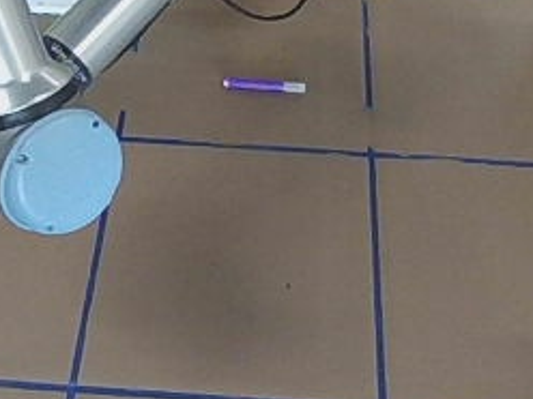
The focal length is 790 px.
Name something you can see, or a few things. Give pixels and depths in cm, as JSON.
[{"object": "purple highlighter pen", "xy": [246, 84], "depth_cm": 131.2}]
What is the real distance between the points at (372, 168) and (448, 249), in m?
0.17
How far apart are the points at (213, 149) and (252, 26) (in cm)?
27.7
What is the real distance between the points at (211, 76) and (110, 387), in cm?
55.1
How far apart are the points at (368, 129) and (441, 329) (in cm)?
35.1
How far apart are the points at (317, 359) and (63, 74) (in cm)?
54.6
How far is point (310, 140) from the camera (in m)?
1.25
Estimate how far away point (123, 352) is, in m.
1.05
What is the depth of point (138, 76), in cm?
133.4
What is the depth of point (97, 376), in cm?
103.2
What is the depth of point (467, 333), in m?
1.07
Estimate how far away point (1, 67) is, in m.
0.67
